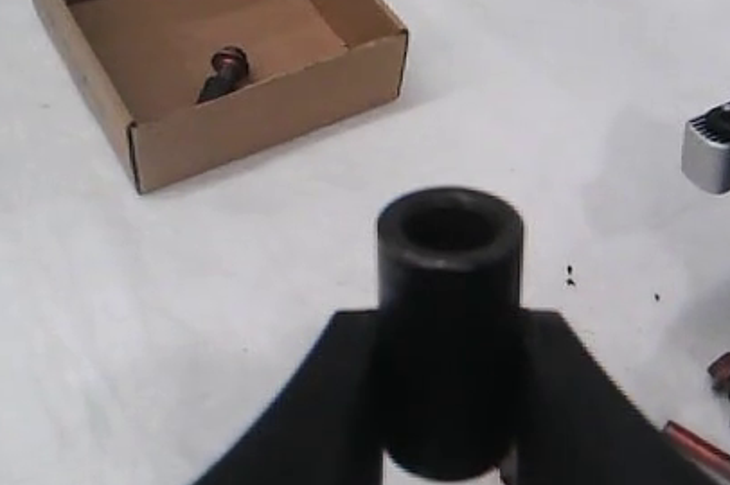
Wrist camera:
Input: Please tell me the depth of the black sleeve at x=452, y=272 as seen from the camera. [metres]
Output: roughly 0.10 metres
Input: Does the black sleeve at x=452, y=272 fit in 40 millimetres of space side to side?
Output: yes
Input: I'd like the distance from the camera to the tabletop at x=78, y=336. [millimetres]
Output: roughly 372 millimetres
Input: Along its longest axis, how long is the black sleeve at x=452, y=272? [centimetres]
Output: roughly 4 centimetres
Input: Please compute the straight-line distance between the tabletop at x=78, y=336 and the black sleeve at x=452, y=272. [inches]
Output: roughly 13 inches
